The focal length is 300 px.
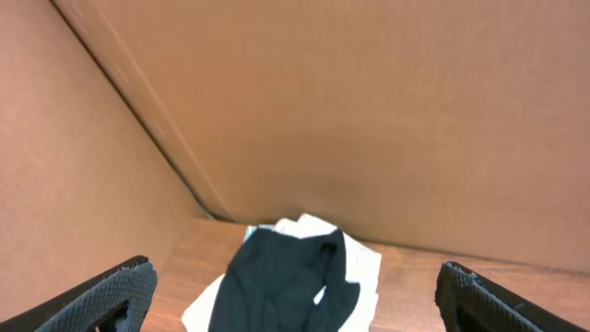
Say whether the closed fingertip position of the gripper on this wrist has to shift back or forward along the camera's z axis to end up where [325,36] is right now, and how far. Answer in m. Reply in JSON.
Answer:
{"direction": "forward", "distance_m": 0.207}

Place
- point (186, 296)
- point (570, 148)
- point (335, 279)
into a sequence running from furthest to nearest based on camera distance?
point (186, 296) → point (335, 279) → point (570, 148)

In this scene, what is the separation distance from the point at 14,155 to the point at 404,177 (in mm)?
524

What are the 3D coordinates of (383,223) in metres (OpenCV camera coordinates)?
(0.170, 0.110, 0.578)

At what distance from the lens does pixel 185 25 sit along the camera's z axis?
0.33 meters

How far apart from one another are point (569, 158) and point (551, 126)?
6.2 centimetres

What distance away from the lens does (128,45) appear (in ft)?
1.24

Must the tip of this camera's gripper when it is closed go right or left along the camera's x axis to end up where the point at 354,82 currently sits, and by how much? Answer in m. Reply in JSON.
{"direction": "right", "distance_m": 0.067}

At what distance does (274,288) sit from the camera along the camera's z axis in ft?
1.59

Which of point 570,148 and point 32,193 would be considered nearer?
point 570,148

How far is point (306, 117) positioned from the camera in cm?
40.4

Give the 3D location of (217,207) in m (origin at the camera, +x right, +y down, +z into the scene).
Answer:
(-0.188, 0.096, 0.716)

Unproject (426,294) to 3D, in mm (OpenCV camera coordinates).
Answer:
(245, 240, 558)

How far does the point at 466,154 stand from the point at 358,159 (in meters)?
0.14

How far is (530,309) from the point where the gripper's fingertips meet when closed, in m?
0.06

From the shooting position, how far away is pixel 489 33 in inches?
10.38

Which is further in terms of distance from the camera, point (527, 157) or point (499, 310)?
point (527, 157)

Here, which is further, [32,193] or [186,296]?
[186,296]

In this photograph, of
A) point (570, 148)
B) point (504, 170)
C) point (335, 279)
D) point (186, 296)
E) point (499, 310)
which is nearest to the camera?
point (499, 310)

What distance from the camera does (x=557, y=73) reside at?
27.7 centimetres

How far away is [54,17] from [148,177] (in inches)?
11.75

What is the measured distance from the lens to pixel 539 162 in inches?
14.57

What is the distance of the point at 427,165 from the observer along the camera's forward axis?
0.42 metres

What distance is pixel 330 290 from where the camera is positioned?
48.1 centimetres

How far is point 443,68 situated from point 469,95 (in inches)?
1.84

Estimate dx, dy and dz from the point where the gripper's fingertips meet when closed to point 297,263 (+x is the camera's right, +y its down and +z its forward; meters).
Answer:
(0.003, 0.128, 0.407)

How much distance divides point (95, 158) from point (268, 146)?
279 millimetres
